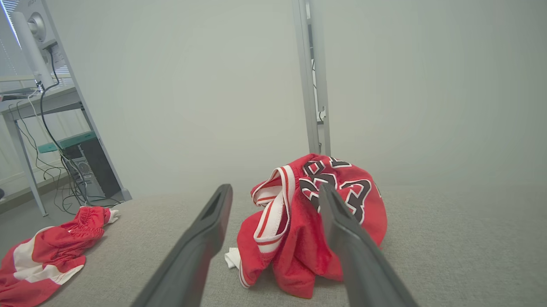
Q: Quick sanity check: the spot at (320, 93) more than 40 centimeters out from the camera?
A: yes
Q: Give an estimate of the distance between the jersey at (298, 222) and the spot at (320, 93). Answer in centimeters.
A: 55.9 centimeters
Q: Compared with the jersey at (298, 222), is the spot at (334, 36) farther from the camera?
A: yes
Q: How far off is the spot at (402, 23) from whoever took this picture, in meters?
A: 0.570 meters
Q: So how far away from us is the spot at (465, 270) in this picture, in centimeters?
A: 21.3 centimeters
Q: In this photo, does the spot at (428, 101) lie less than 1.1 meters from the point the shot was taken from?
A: yes
